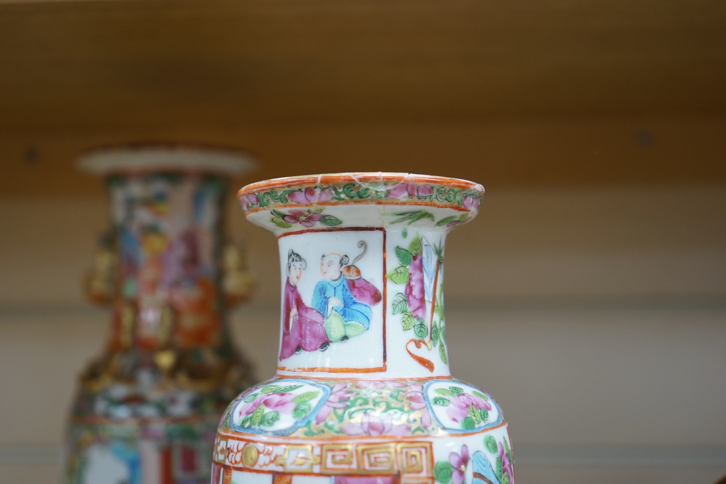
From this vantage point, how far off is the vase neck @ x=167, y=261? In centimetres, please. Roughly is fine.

48

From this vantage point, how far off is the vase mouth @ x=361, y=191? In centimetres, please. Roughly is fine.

34

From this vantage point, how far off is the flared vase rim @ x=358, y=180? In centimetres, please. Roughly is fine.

34

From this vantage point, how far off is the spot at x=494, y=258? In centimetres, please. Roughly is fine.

55

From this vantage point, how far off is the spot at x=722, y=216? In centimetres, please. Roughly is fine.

54

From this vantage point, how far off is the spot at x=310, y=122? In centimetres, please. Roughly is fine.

56

